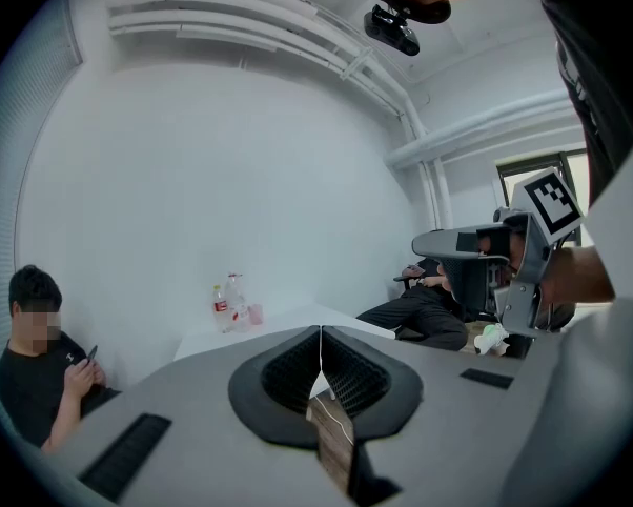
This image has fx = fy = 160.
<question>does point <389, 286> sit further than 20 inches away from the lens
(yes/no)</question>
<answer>Yes</answer>
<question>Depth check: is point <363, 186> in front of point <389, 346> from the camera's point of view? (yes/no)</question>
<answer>No</answer>
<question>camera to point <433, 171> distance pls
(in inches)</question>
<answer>60.6 inches</answer>
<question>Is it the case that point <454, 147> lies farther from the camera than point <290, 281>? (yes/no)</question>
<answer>Yes</answer>
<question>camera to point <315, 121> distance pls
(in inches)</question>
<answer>44.1 inches</answer>
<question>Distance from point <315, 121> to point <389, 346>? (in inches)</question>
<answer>62.2 inches</answer>
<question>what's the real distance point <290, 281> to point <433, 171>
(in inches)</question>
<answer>80.9 inches</answer>
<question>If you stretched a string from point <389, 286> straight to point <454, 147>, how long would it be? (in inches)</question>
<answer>66.6 inches</answer>
